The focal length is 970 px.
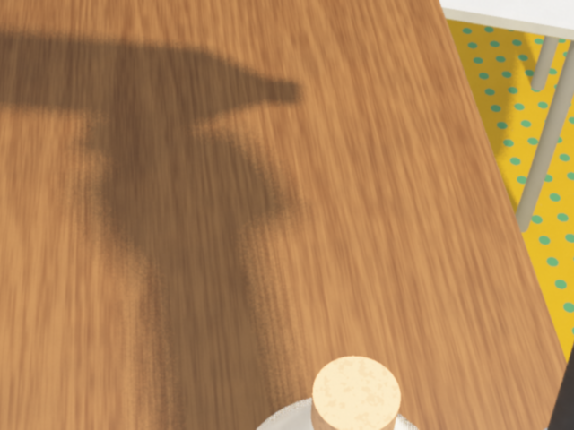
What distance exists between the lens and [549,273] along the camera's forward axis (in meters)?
1.66

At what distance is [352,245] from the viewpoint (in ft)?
2.52

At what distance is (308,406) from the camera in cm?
36.5

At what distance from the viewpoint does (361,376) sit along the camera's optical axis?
0.34 m

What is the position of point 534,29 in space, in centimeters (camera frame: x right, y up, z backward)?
(35.0, 26.4, -137.9)

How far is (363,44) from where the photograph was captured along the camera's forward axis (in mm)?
928

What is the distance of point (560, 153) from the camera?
1839 mm

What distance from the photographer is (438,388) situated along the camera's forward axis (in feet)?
2.26

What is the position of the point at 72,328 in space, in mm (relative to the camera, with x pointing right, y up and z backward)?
(-158, -84, -713)

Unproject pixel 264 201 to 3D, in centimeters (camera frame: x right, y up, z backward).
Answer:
(-1.9, 1.1, -79.7)

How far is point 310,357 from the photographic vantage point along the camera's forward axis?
70.2 cm

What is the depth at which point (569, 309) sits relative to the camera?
5.279ft
